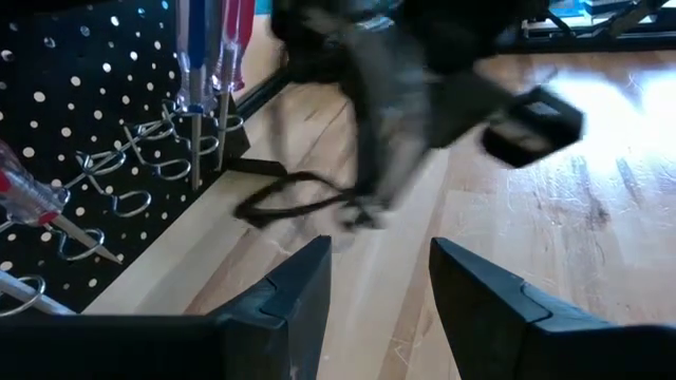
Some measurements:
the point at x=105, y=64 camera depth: 259 millimetres
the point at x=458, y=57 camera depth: 174 millimetres
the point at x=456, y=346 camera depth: 83 millimetres
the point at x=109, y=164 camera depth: 267 millimetres
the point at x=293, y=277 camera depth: 75 millimetres
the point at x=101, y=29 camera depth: 253 millimetres
